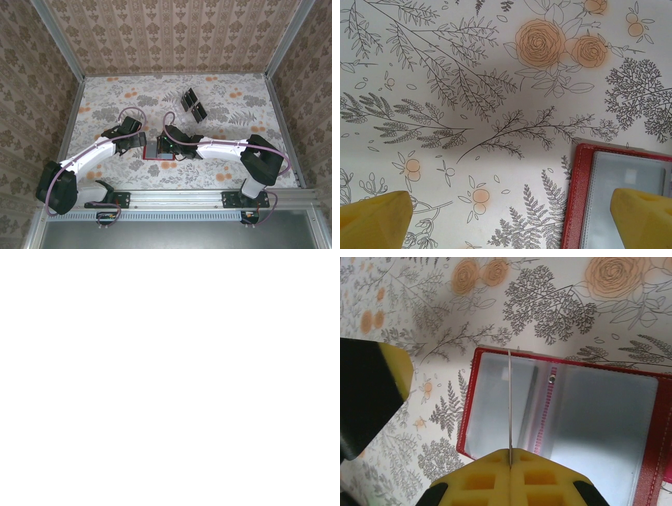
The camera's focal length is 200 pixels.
approach-axis distance from the fingertips to the card holder near <576, 197>	4.6 cm
the card holder near <576, 197> left-right relation to gripper	Right
